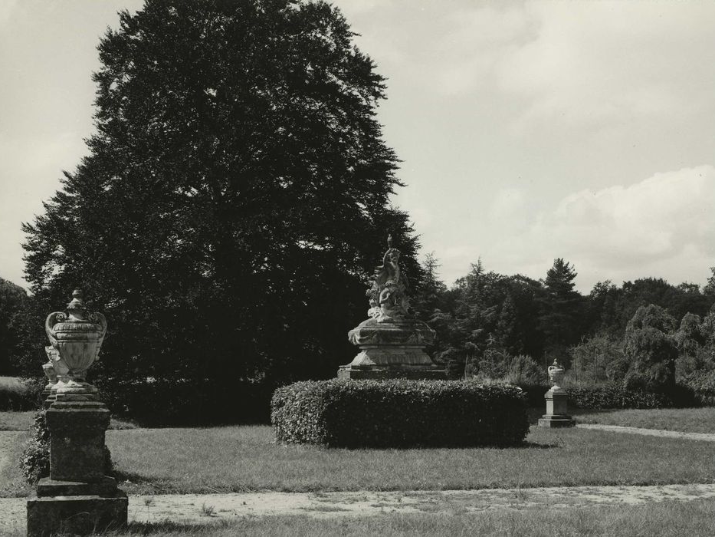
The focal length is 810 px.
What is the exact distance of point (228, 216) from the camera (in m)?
24.4

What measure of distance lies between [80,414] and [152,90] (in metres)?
18.8

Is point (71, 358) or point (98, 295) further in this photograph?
point (98, 295)

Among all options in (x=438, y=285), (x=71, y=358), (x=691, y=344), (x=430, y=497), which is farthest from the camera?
(x=438, y=285)

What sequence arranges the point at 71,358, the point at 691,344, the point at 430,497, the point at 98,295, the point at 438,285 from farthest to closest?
the point at 438,285
the point at 691,344
the point at 98,295
the point at 430,497
the point at 71,358

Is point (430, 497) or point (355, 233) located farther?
point (355, 233)

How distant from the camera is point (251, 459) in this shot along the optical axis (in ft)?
43.5

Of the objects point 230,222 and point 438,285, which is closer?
point 230,222

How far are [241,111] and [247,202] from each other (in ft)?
9.37

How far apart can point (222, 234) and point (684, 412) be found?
55.1 feet

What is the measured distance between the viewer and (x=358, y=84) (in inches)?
1065

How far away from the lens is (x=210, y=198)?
25.1 meters

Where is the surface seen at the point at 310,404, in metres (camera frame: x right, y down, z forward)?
(-0.88, 2.57, 15.25)

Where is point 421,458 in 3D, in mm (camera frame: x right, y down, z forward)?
(1044, 3075, 13072)

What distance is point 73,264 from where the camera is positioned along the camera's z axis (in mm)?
23676

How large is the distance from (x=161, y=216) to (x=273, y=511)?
16.9 m

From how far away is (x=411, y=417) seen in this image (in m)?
15.0

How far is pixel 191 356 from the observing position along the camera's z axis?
23.9m

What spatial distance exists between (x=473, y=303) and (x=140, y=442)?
159 feet

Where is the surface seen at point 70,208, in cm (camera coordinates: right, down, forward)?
(-877, -184, 2464)

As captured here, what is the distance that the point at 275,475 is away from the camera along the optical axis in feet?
36.7

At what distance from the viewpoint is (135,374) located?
24256 mm

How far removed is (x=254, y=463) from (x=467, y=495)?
4.09 m
